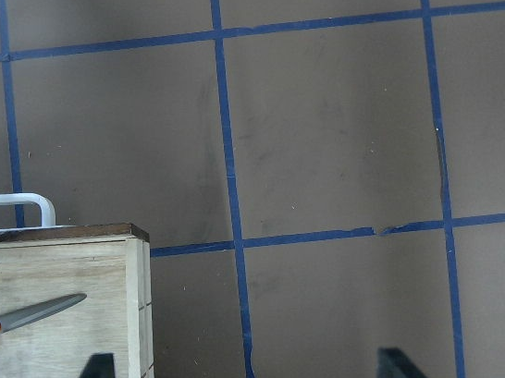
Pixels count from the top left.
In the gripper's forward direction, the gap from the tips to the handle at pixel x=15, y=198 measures 20.5 centimeters.
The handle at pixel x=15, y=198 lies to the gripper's left.
